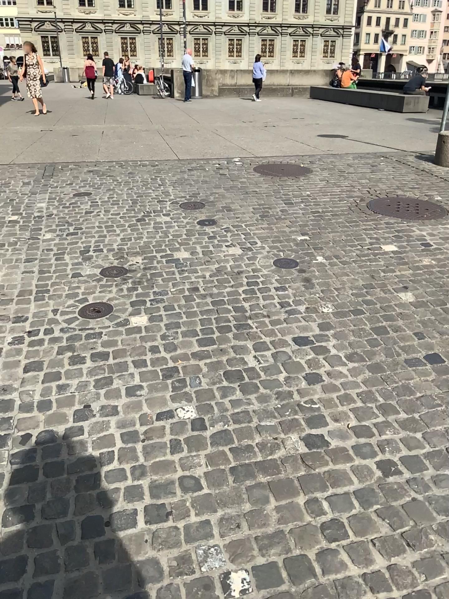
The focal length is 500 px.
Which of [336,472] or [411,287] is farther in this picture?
[411,287]

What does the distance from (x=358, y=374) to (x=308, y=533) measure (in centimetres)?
94

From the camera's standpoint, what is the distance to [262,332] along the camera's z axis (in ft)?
9.06

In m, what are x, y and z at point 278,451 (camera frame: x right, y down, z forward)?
(0.22, 0.63, 1.99)

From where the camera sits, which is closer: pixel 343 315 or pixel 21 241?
pixel 343 315

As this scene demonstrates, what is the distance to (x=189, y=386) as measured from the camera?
235 cm

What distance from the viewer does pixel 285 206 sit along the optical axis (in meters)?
4.73

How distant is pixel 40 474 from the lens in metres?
1.87

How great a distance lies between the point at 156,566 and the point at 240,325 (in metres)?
1.47

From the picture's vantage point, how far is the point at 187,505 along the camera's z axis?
5.76ft

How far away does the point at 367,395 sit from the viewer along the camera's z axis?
2.28 metres

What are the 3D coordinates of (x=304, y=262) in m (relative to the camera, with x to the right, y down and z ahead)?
(0.58, -0.22, 3.60)

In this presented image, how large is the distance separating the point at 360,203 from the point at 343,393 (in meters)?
2.96

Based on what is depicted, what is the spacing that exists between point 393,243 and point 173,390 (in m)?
2.40

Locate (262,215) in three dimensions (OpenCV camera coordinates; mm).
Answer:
(346, -699, 4488)

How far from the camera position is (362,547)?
1.62 metres

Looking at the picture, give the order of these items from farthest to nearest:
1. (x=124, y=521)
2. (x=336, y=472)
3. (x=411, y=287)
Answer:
(x=411, y=287), (x=336, y=472), (x=124, y=521)

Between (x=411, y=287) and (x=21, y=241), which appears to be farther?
(x=21, y=241)

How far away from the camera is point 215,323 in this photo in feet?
9.34

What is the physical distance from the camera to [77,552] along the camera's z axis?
62.9 inches

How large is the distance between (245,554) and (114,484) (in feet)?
1.79

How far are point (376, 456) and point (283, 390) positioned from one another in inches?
20.5

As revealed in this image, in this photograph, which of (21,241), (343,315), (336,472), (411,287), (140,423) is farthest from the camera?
(21,241)
